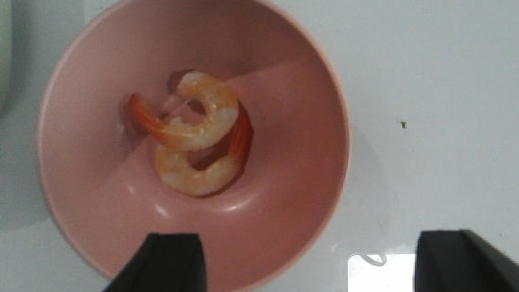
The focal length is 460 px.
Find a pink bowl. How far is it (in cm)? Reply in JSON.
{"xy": [108, 198], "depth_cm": 22.5}
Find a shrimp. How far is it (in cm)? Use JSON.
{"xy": [180, 135], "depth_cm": 23.9}
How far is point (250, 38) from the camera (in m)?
0.228
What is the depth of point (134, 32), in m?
0.217
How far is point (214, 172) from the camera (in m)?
0.248
